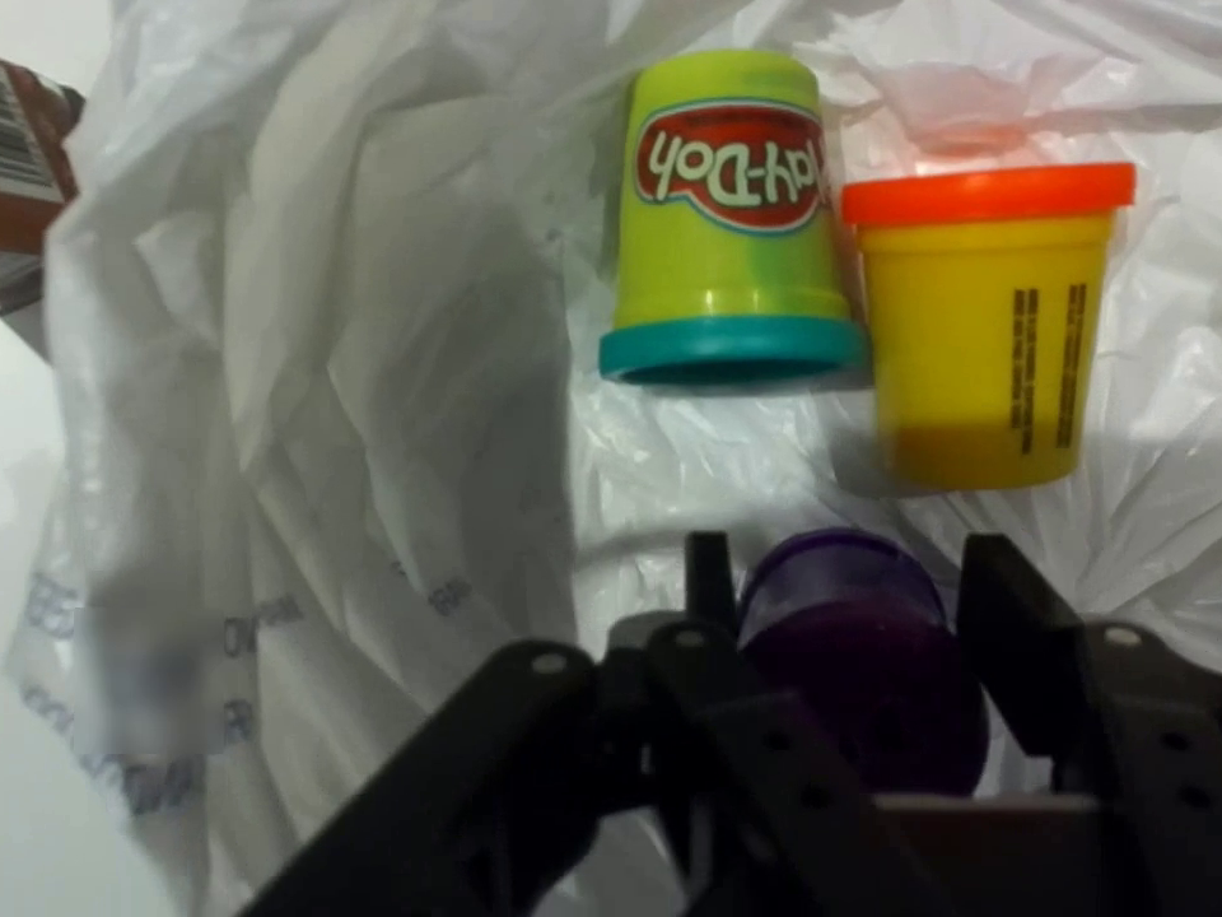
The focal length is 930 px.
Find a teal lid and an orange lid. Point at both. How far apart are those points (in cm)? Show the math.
Teal lid: pixel (723, 348), depth ≈ 15.6 cm
Orange lid: pixel (1040, 192), depth ≈ 15.0 cm
Difference in the image plane ≈ 5.6 cm
Depth difference = 15.6 − 15.0 = 0.6 cm
Total distance = √(difference in the image plane² + depth difference²) = √(5.6² + 0.6²) = 5.6 cm
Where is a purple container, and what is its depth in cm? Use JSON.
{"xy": [848, 641], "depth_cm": 14.8}
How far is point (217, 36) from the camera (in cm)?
10.8
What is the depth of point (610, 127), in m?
0.178
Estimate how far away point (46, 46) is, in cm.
21.0
